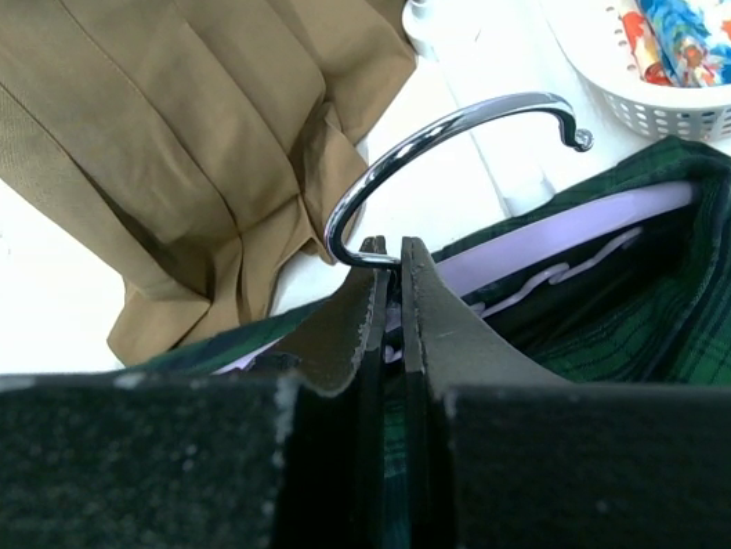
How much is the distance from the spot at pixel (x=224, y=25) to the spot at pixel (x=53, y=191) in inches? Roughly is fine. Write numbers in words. five inches
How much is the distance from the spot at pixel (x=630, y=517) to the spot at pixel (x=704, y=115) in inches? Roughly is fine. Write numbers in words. twelve inches
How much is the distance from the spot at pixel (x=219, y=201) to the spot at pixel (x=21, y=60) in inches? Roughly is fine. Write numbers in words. five inches
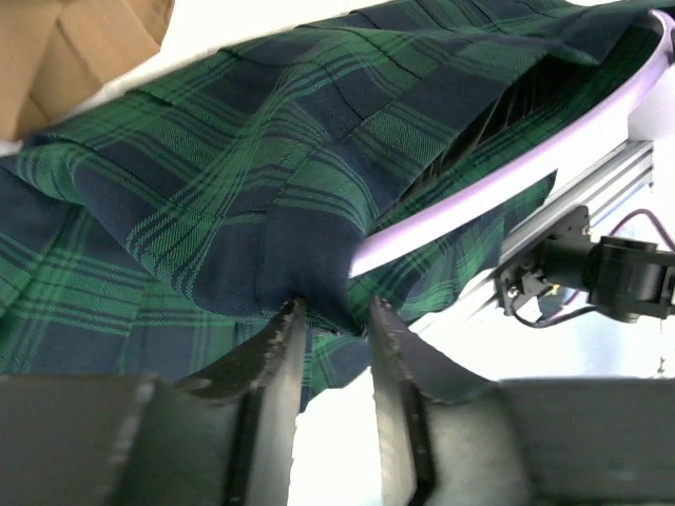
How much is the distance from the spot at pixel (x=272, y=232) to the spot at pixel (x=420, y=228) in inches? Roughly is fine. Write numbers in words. two inches
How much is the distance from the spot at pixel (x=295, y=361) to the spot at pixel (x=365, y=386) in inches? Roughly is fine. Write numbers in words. twelve inches
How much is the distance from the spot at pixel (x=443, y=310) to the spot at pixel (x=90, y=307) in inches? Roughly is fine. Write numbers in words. twelve inches
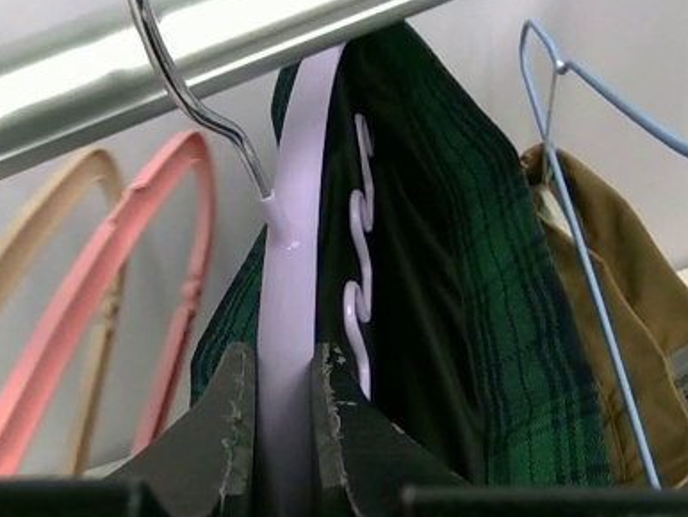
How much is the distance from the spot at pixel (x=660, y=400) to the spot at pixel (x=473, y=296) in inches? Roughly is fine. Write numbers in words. six inches
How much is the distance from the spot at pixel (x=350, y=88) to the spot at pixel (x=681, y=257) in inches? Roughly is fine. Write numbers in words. twenty-two inches
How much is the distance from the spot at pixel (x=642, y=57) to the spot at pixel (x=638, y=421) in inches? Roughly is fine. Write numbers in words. eleven inches
